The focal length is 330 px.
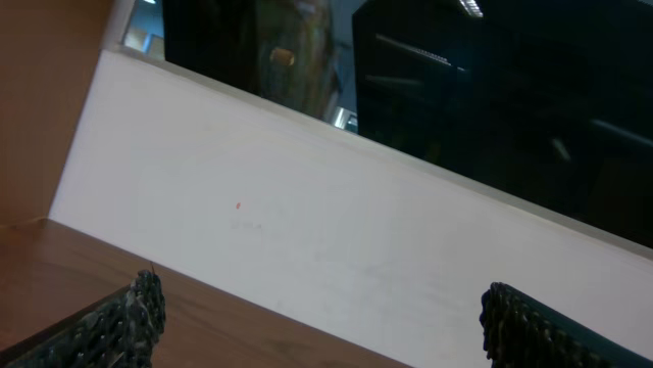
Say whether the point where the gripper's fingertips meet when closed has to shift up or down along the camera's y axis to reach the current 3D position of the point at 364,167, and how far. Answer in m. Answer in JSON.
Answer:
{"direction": "up", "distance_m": 0.066}

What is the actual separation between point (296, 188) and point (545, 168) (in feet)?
1.60

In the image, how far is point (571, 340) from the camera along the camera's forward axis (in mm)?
64

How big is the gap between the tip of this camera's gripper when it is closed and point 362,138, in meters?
0.55

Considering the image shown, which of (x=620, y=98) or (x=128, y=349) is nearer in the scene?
(x=128, y=349)

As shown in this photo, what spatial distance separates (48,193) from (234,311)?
430mm

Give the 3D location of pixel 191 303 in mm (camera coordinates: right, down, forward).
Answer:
(-236, 203, 566)

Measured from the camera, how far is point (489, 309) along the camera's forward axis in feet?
0.30

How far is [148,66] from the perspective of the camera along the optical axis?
63.6 centimetres

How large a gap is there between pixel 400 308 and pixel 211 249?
1.249 feet

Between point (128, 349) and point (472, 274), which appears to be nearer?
point (128, 349)

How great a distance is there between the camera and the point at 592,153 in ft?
2.10

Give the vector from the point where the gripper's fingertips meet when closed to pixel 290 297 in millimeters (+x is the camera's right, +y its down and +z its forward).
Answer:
(-74, 185, 545)

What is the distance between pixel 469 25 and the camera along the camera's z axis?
2.101 feet

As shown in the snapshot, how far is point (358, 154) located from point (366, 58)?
0.633 ft

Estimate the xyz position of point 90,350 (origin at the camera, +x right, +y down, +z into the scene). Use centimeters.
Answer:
(-4.8, 3.3, 6.6)

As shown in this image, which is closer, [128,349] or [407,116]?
[128,349]

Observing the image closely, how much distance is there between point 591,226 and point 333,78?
0.58 m

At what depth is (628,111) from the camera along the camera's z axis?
63.7 cm

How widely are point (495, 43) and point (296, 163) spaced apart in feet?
1.48

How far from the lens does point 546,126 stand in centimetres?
64.2

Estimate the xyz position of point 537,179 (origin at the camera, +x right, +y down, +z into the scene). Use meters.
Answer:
(0.408, -0.010, 0.646)

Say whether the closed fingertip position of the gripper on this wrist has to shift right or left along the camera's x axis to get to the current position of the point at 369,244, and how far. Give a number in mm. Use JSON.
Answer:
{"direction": "right", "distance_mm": 78}

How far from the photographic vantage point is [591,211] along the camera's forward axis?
2.107 feet

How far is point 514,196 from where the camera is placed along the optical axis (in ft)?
2.02
